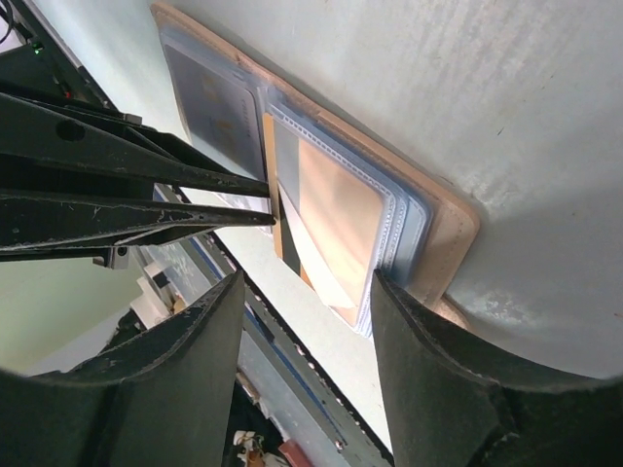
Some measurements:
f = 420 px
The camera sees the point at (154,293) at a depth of 109.8 centimeters.
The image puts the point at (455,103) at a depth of 9.3 centimeters.
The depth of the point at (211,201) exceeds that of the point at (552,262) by 19.5 centimeters.
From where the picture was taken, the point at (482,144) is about 9.3 centimeters away.
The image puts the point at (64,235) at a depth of 15.5 centimeters.
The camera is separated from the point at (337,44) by 11.2 centimeters.
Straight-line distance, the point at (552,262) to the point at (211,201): 23.3 centimeters.
